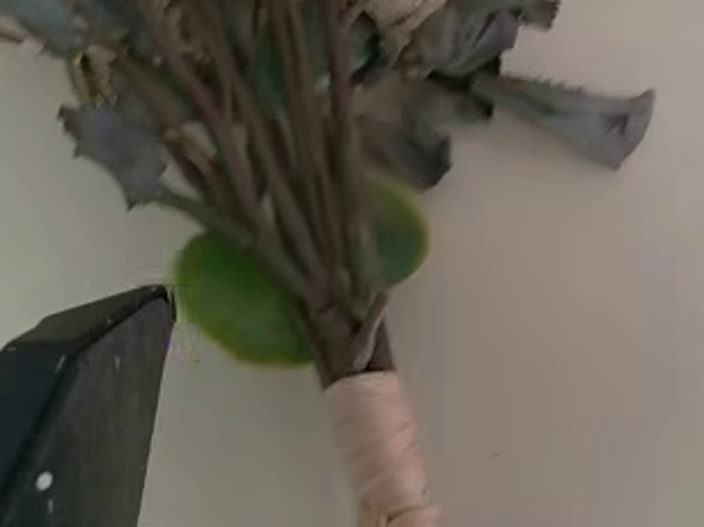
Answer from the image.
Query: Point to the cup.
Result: I don't see any cup in this image.
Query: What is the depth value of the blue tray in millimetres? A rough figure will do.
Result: This image doesn't seem to have a blue tray in it.
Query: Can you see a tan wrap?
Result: Yes.
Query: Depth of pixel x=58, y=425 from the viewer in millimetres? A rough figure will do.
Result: I'd say 70 mm.
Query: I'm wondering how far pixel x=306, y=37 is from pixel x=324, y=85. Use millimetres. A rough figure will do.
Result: ~9 mm
